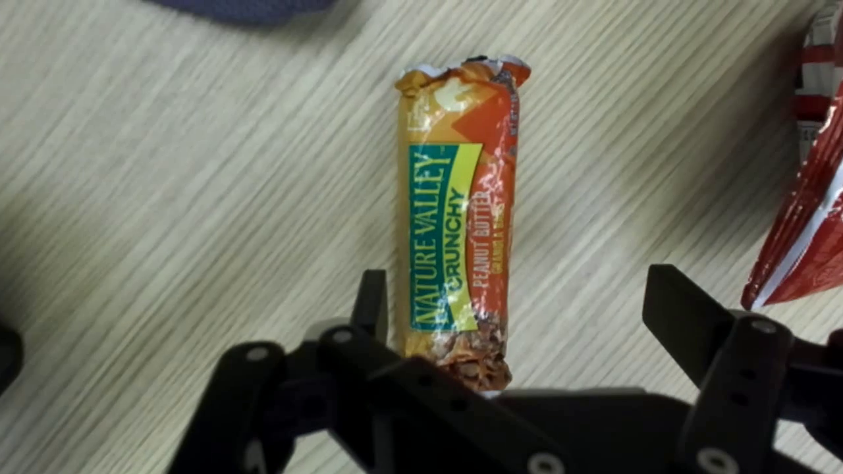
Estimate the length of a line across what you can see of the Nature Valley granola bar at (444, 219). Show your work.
Real size ≈ 4.0 cm
Edge pixels: (398, 216), (511, 224)
Size in the image = sqrt((511 - 398)^2 + (224 - 216)^2) = 113 px
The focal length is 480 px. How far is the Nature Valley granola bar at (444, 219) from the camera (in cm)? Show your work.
Depth = focal length * real size / size in the image = 480 * 4.0 / 113 = 17.0 cm
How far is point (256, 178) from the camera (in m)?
0.181
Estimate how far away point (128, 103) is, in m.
0.172
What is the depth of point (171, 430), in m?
0.194
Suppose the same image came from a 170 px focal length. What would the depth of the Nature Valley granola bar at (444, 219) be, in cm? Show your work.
Depth = focal length * real size / size in the image = 170 * 4.0 / 113 = 6.0 cm
